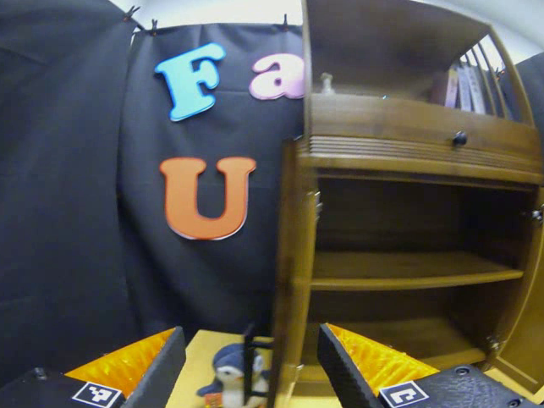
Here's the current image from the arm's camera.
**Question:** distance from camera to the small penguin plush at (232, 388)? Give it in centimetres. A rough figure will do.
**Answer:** About 39 cm

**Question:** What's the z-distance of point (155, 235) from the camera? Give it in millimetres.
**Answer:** About 805 mm

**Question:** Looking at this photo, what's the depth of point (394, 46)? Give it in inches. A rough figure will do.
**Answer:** About 25 in

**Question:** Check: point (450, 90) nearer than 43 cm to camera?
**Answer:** No

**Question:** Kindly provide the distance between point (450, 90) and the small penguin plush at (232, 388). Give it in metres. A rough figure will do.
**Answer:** About 0.94 m

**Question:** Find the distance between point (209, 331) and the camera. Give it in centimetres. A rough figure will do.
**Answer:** About 80 cm

